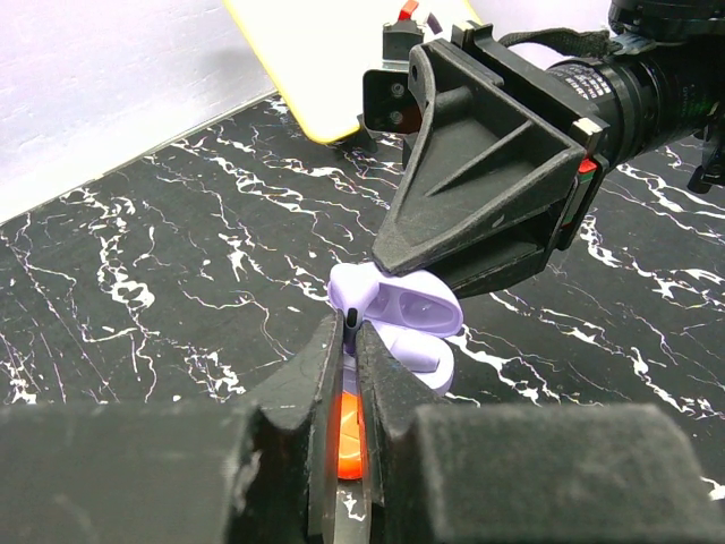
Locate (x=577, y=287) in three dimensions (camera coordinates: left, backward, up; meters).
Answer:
(-0.175, -0.346, -0.010)

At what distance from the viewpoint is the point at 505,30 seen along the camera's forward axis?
61.1 cm

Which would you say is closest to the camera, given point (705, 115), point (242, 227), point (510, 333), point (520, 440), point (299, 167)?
point (520, 440)

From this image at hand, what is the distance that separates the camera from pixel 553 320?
0.326 m

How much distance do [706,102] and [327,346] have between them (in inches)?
8.81

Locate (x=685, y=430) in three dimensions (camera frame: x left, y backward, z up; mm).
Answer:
(-202, -268, -94)

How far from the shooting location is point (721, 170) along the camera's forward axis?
0.203 metres

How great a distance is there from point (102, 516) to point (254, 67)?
2.102ft

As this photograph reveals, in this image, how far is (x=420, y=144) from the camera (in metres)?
0.176

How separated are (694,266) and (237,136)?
0.470m

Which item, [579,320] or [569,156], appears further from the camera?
[579,320]

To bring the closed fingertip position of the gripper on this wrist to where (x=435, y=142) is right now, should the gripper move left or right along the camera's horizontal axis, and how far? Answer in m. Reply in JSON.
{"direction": "right", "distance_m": 0.035}

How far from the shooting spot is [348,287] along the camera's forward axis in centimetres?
14.2

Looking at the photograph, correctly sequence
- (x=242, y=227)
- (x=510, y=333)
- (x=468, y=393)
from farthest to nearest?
(x=242, y=227) > (x=510, y=333) > (x=468, y=393)

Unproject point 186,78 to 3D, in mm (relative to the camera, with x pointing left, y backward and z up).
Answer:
(201, -528, 235)

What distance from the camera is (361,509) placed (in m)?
0.244

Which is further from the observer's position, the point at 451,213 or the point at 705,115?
the point at 705,115

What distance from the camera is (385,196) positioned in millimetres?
432

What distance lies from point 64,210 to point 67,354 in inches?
7.25

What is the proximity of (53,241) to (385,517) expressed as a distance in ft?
1.466

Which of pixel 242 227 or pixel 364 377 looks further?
pixel 242 227

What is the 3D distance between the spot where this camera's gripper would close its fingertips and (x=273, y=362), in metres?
0.175

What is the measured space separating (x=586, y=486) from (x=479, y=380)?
279 mm

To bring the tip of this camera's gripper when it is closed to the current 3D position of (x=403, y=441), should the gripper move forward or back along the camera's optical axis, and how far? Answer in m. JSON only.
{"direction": "back", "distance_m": 0.109}

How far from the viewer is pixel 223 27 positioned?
536 millimetres

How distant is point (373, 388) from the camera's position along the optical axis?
0.089 m

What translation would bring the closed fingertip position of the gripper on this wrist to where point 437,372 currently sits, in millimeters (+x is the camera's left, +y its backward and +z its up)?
(-29, 6, -12)
